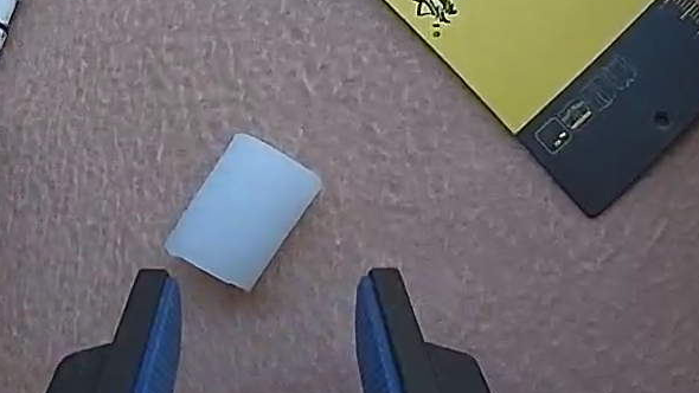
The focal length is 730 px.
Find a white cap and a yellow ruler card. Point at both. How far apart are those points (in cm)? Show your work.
White cap: at (258, 192), depth ≈ 15.0 cm
Yellow ruler card: at (594, 58), depth ≈ 14.1 cm
Gap across the image ≈ 7.5 cm
Depth gap = 15.0 - 14.1 = 0.9 cm
Total distance = √(gap across the image² + depth gap²) = √(7.5² + 0.9²) = 7.6 cm
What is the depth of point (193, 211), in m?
0.155
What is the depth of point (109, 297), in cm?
16.2
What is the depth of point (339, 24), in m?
0.165
